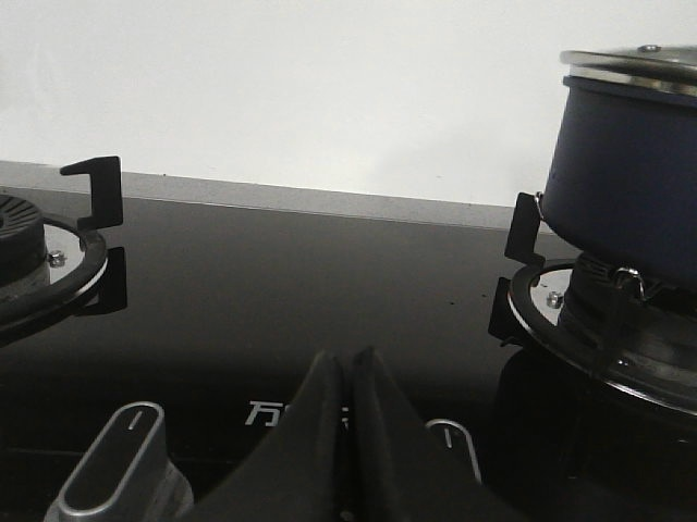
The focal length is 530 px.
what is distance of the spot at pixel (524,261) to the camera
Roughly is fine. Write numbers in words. Thirty-nine centimetres
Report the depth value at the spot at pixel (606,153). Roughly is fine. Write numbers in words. Twenty-six centimetres
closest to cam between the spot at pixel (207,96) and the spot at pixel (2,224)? The spot at pixel (2,224)
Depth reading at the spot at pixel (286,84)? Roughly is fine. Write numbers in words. Fifty-three centimetres
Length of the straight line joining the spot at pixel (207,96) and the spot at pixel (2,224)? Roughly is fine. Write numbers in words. Twenty-seven centimetres
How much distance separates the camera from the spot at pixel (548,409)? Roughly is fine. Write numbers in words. Twenty-five centimetres
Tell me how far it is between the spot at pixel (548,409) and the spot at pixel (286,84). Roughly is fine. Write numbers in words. Thirty-nine centimetres
